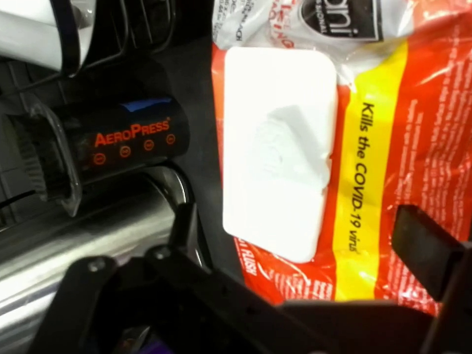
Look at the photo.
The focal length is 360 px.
Length of the white rectangular lid at 278,142?
=> approx. 0.110 m
Between the black AeroPress canister at 125,132 and the white rectangular lid at 278,142, which is further from where the shot was taken?
=> the black AeroPress canister
